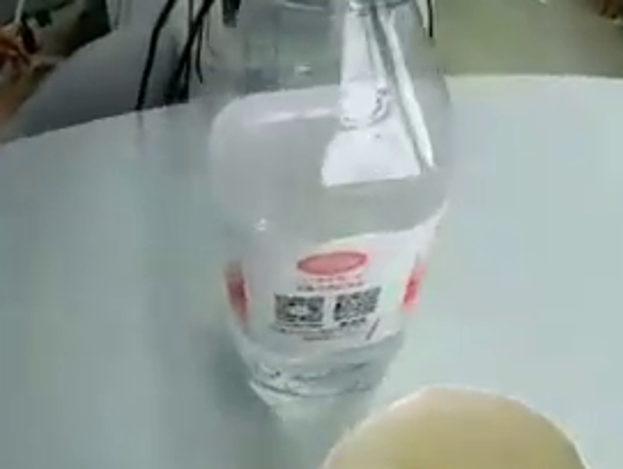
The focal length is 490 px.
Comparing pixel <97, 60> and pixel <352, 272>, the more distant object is pixel <97, 60>.
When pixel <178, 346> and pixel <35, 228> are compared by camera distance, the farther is pixel <35, 228>.
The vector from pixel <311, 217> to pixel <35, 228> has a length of 8 inches.
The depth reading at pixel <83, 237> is 9 inches.
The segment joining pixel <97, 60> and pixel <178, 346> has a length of 23 inches.
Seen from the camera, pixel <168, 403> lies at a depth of 7 inches.
